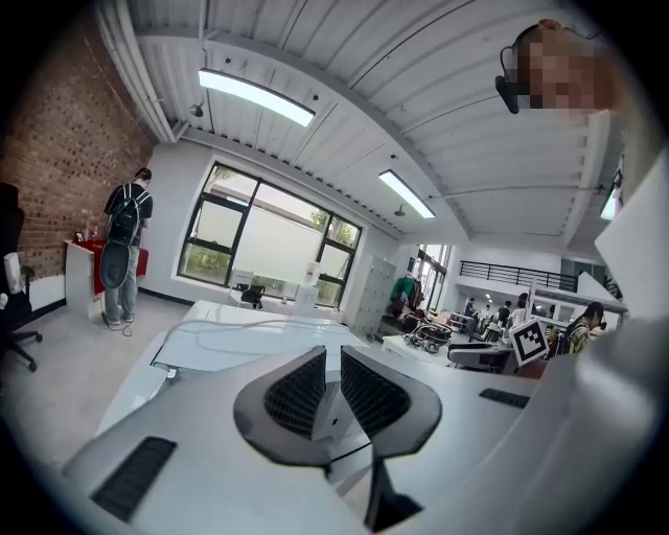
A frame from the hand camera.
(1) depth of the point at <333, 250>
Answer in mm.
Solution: 3703 mm
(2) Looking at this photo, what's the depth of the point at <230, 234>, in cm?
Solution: 257.5 cm
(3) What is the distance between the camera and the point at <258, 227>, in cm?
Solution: 281.8 cm
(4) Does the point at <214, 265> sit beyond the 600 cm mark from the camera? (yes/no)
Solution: no
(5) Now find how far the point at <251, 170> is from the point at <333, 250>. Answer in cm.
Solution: 240.7 cm
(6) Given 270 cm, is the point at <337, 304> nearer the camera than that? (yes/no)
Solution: no
